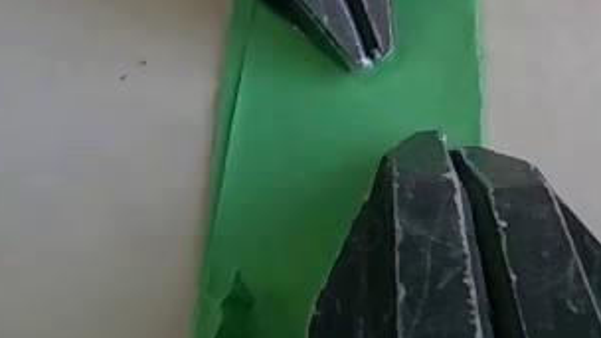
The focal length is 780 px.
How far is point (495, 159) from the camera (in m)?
0.086
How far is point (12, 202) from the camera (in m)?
0.108
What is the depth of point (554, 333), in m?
0.063
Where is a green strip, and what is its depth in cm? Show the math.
Position in the image: (289, 139)
Endpoints: (217, 109), (480, 137)
Apparent size = √((480 - 217)² + (137 - 109)²) = 264 px
Real size ≈ 3.9 cm
Distance = focal length · real size / apparent size = 780 · 3.9 / 264 = 11.5 cm
